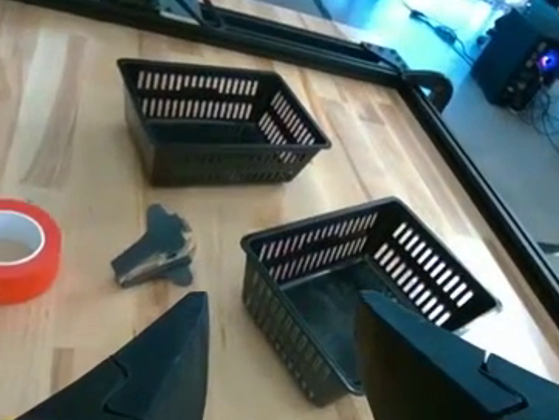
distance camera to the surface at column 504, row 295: 17.8 in
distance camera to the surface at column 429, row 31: 159.8 in
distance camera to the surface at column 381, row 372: 4.0 in
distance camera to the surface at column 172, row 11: 22.6 in
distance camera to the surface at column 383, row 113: 25.0 in
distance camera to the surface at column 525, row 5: 135.3 in
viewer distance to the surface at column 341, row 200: 18.3 in
